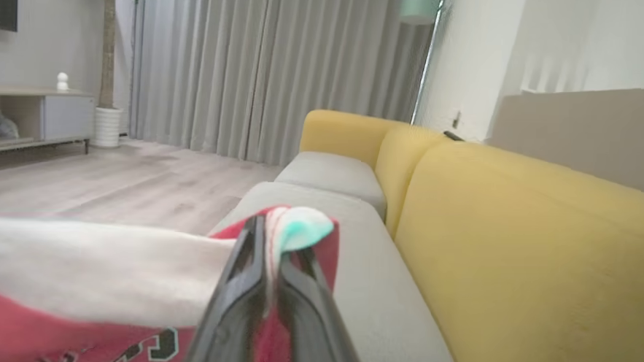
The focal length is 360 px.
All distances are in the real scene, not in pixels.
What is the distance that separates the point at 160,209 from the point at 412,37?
280.7cm

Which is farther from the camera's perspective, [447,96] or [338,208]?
[447,96]

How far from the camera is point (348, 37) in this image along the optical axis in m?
3.563

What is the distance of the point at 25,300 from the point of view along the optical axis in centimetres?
9.2

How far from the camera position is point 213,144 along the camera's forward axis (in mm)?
3809

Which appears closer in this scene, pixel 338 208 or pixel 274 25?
pixel 338 208

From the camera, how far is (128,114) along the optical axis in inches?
147.17

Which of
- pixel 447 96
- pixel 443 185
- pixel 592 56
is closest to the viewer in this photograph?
pixel 443 185

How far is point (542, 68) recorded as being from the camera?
1644 mm

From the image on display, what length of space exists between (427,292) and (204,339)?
103.5 cm

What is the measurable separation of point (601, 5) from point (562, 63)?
243 millimetres

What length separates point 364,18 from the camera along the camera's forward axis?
3.529 meters

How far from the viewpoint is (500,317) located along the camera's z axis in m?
0.624

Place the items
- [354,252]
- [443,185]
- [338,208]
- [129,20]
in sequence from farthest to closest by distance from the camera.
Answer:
[129,20] → [338,208] → [443,185] → [354,252]

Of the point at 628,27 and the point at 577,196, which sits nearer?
the point at 577,196

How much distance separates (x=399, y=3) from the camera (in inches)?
137.69

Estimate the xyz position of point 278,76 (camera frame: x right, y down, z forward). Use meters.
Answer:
(-0.449, -1.060, 3.655)

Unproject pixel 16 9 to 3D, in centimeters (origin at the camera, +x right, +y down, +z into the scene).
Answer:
(-205.2, -117.0, 214.7)

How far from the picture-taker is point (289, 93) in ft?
12.094

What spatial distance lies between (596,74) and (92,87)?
141.26 inches

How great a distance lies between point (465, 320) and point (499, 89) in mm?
1281

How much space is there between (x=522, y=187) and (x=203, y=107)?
3506 millimetres

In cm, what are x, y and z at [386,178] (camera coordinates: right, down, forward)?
(35.4, -1.2, 208.0)
